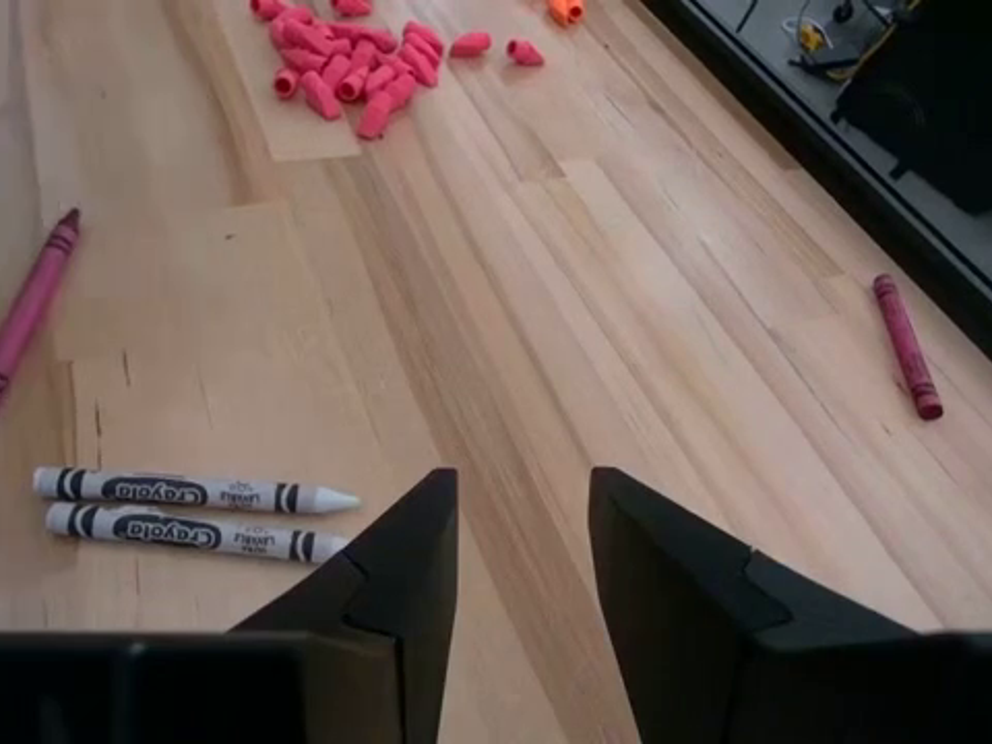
does the gripper need to shift right to line up with the dark maroon crayon at pixel (904, 346)
(yes/no) Answer: yes
How far ahead of the fingertips, along the gripper's axis, is the dark maroon crayon at pixel (904, 346)? Answer: 194 millimeters
